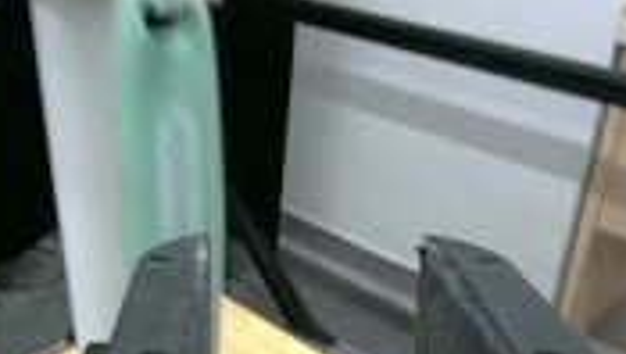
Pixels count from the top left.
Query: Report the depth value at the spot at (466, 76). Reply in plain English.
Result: That's 5.3 feet.
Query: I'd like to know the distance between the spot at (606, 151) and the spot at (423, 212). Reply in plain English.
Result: About 1.4 feet, straight-line.
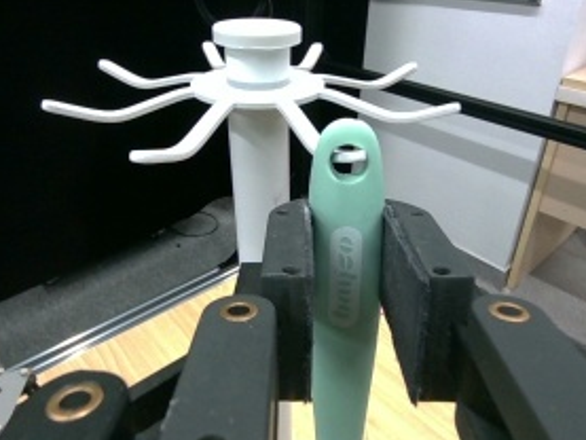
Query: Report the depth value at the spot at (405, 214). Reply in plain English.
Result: That's 0.3 feet.
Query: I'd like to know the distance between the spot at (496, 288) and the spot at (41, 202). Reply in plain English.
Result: About 5.0 feet, straight-line.
